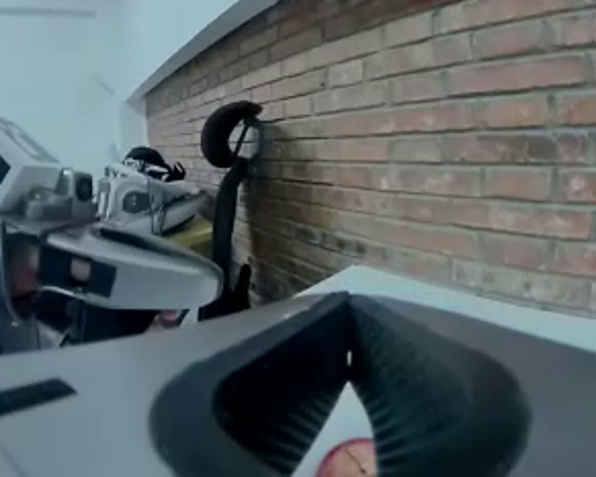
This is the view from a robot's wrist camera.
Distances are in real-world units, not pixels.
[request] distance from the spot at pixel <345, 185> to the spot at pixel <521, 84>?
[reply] Roughly 0.433 metres.
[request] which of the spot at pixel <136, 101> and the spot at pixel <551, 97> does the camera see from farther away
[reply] The spot at pixel <136, 101>.
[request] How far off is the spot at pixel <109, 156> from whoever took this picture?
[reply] Roughly 2.082 metres.
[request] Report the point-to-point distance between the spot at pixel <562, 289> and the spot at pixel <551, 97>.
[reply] Roughly 0.307 metres.
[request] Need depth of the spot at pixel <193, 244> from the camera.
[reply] Roughly 1.163 metres.
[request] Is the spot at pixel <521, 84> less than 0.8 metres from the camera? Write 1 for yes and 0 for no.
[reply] 1
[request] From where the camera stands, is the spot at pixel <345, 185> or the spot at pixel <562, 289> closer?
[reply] The spot at pixel <562, 289>.
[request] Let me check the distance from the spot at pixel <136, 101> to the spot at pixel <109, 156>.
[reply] Roughly 0.433 metres.
